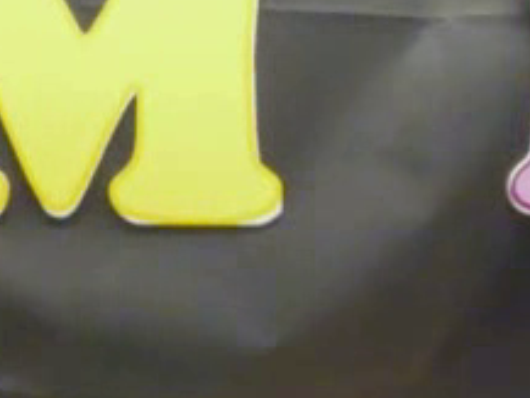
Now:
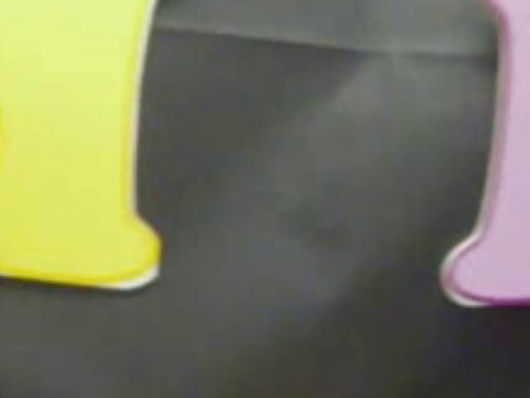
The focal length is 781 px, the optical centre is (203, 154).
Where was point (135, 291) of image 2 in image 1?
[266, 226]
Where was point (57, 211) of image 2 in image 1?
[196, 165]
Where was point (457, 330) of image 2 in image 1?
[521, 239]
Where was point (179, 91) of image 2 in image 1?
[285, 60]
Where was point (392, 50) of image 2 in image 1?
[447, 16]
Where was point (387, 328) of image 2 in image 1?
[469, 238]
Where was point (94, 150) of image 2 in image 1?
[222, 113]
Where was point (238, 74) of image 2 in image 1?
[329, 43]
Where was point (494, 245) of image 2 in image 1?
out of view
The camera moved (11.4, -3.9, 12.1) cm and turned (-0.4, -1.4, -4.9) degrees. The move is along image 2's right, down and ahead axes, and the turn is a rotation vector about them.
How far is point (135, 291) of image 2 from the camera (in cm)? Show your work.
Same point in image 1: (266, 226)
Lens distortion: too large to triangulate
Depth: about 54.5 cm
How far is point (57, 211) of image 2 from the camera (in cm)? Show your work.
Same point in image 1: (196, 165)
Lens distortion: too large to triangulate
Depth: about 54.6 cm
